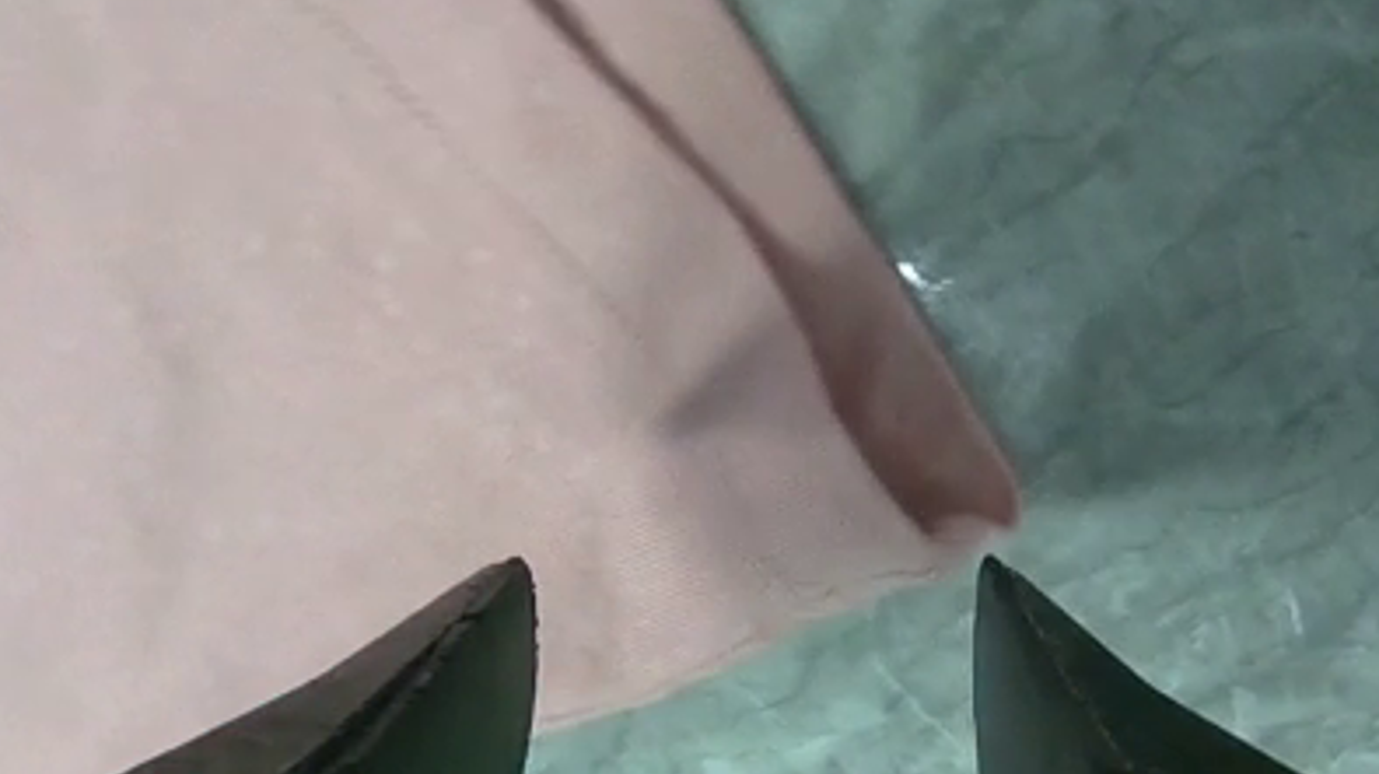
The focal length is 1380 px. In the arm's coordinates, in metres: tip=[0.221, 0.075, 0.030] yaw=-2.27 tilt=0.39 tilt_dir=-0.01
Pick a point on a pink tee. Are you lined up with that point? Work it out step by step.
Pink tee: pixel (141, 201)
Where the gripper would land: (802, 488)
Gap right in the image ≈ -0.083 m
Gap up in the image ≈ 0.030 m
Image right, in the arm's axes = (cos(yaw), sin(yaw)) = (cos(-2.27), sin(-2.27)) = (-0.644, -0.765)
Image up, in the arm's axes = (-sin(yaw), cos(yaw)) = (0.765, -0.644)
Move = gap right * image right + gap up * image up = -0.083 * (-0.644, -0.765) + 0.030 * (0.765, -0.644) = (0.076, 0.044) m
New position = tip + move = (0.221, 0.075) + (0.076, 0.044) = (0.297, 0.119) m
Length of the move = sqrt(0.076^2 + 0.044^2) = 0.088 m
Lined up (within 0.02 m)? 0.088 >= 0.02, so no
